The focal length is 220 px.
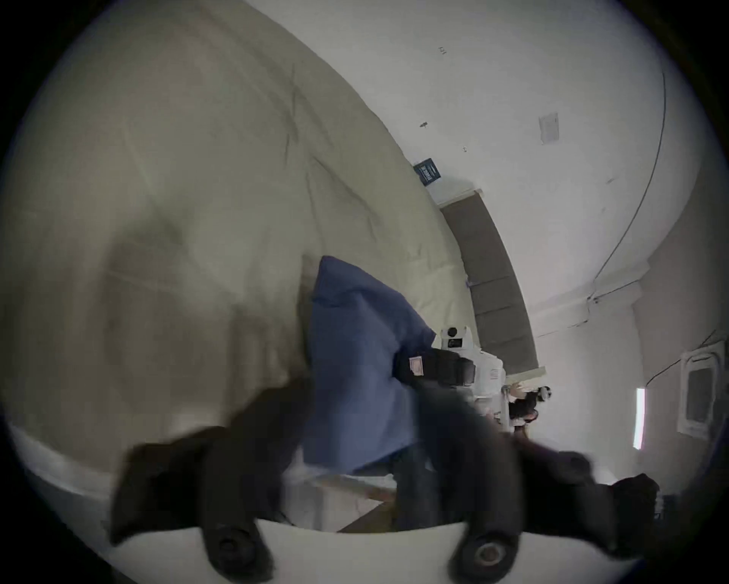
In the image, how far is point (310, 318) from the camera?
17.6 centimetres

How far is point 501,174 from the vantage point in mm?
1137

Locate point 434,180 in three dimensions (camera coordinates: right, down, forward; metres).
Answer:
(0.458, -0.734, 1.244)

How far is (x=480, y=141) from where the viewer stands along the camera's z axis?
0.94 m

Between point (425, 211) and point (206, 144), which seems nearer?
point (206, 144)

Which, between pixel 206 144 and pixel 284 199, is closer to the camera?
pixel 206 144

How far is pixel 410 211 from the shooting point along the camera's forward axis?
576 mm

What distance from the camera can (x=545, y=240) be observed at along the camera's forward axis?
176.1cm

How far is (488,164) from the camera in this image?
108.0 cm

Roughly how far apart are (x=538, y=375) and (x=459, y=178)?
1.25 metres

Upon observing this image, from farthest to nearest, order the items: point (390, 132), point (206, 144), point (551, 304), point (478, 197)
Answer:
point (551, 304)
point (478, 197)
point (390, 132)
point (206, 144)

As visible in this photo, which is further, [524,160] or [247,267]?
[524,160]

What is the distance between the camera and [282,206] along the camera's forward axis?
7.05 inches

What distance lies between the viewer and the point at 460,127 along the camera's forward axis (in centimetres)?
87.6

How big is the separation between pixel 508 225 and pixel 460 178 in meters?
0.77

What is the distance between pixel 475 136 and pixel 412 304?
1.19m

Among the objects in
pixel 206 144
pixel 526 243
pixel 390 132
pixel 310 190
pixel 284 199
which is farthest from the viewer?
pixel 526 243

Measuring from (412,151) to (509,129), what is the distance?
62.8 centimetres

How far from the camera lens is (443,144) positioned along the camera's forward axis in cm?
99.3

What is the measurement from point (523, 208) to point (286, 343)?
2.01 metres

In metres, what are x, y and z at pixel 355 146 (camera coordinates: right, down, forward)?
(-0.019, -0.303, 0.379)

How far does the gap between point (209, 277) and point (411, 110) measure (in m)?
1.19

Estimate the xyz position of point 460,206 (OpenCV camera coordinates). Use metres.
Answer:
(0.633, -0.573, 1.264)
